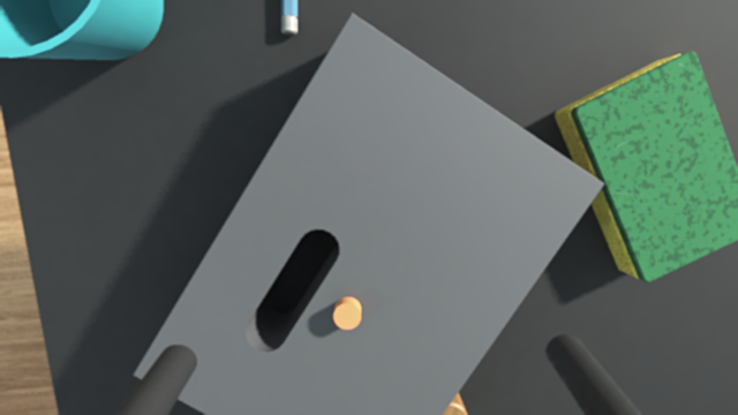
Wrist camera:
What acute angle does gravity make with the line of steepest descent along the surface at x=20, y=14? approximately 10 degrees
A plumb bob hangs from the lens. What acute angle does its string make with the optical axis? approximately 8 degrees
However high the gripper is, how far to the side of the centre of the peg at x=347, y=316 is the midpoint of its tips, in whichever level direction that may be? approximately 1 inch
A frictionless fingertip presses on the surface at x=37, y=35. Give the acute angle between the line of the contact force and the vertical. approximately 80 degrees
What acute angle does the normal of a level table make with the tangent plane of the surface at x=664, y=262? approximately 90 degrees
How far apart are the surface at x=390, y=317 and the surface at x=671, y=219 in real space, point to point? approximately 6 inches
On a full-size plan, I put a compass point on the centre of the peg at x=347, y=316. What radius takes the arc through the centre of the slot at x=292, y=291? approximately 1 inch
